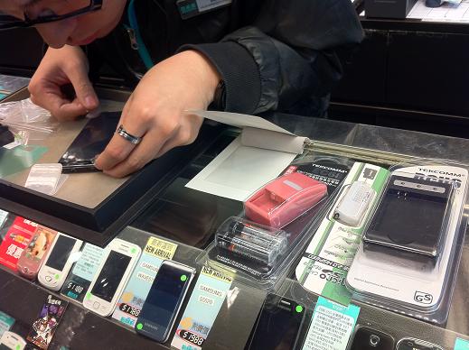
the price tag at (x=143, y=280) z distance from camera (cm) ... 79.8
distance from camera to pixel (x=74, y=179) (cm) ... 84.8
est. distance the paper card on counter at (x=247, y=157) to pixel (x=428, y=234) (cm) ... 30.1
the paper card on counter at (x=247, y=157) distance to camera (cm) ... 90.5
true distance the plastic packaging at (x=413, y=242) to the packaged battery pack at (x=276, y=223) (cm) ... 15.8
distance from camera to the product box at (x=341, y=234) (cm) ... 73.9
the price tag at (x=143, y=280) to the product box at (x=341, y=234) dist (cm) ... 23.8
